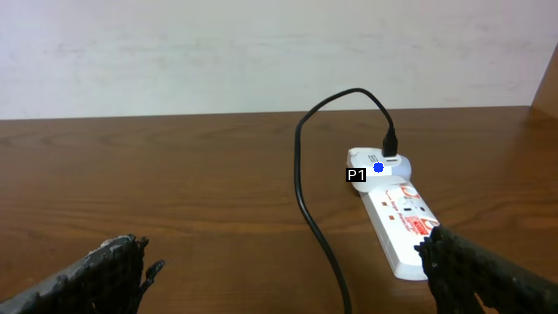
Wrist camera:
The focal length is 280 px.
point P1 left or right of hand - Right
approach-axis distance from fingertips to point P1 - 231 millimeters
